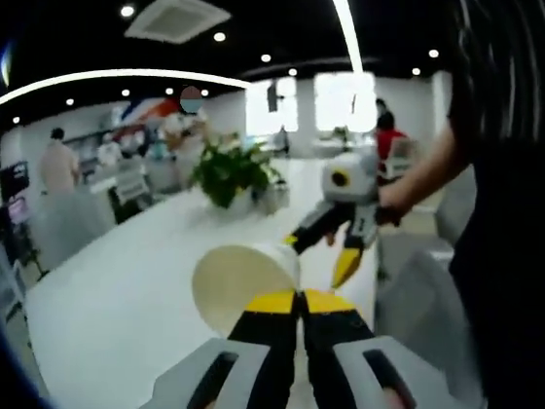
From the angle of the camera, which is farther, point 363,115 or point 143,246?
point 363,115

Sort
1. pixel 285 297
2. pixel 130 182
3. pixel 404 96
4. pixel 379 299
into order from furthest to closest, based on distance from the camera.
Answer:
pixel 404 96 → pixel 130 182 → pixel 379 299 → pixel 285 297

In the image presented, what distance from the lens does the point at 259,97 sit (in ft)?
18.164

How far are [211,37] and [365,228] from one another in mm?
4113

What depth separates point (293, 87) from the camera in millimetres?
5089

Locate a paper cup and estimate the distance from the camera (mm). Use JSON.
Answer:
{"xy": [242, 280], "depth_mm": 110}

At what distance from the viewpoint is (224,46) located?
10.494 feet

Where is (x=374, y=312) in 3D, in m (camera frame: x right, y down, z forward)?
(0.210, 0.232, 0.360)

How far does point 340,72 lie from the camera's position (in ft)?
14.657

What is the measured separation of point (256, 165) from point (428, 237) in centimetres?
123.9

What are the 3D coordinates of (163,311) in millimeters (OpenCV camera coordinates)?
(-277, 260, 410)

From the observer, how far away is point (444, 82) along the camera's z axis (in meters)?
2.721

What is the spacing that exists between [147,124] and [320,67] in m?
4.941

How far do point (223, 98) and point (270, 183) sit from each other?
20.040 ft

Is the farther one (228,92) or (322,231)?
(228,92)

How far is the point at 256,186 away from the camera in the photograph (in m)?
0.886

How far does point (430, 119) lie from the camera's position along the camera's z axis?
375.0cm

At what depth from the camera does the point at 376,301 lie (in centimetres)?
38.9
